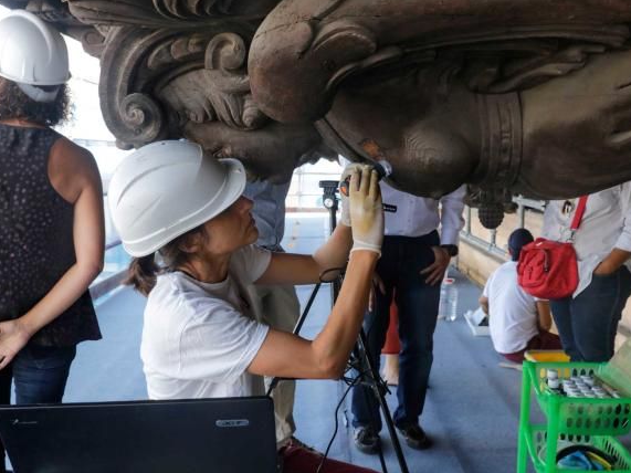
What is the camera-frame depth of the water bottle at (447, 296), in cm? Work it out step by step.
Opposite edges: (451, 277), (447, 321)
Physical span across the view ≈ 30.6 cm
Span in the image = √((451 − 447)² + (321 − 277)²) = 44 px
Focal length ≈ 720 px
Depth = focal length × physical span ÷ span in the image = 720 × 30.6 ÷ 44 = 500.7 cm
